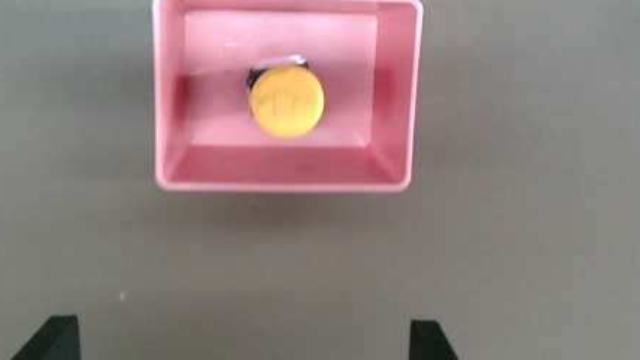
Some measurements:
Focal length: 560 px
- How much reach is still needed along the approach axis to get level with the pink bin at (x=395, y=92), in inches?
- 7 inches
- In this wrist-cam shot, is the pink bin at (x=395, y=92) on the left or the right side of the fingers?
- Right
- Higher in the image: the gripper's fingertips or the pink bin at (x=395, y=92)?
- The pink bin at (x=395, y=92)
